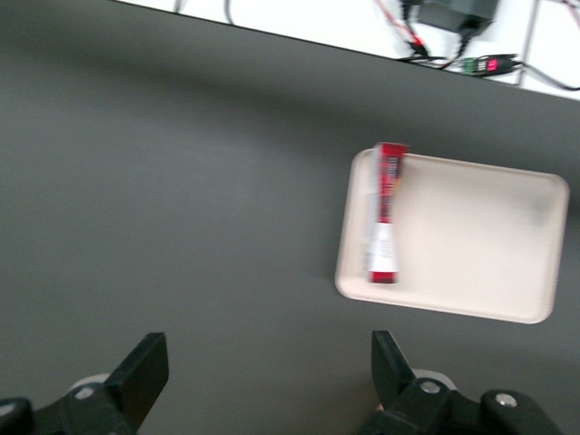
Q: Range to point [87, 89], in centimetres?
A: 62.9cm.
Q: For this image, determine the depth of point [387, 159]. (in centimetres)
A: 51.8cm.
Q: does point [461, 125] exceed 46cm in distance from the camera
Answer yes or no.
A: Yes.
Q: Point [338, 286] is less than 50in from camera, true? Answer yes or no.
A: Yes.
